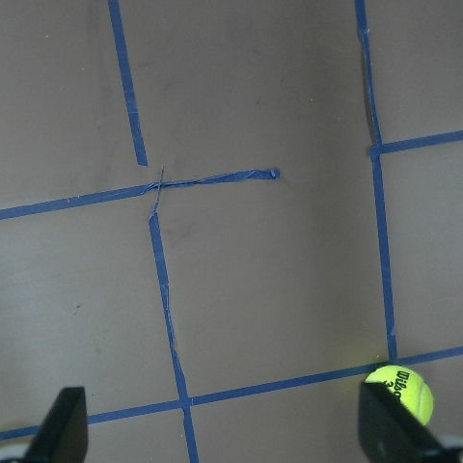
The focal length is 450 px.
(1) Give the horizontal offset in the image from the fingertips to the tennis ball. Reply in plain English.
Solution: Estimate: 20.3 centimetres right.
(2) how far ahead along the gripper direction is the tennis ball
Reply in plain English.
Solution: Around 28.2 centimetres to go.
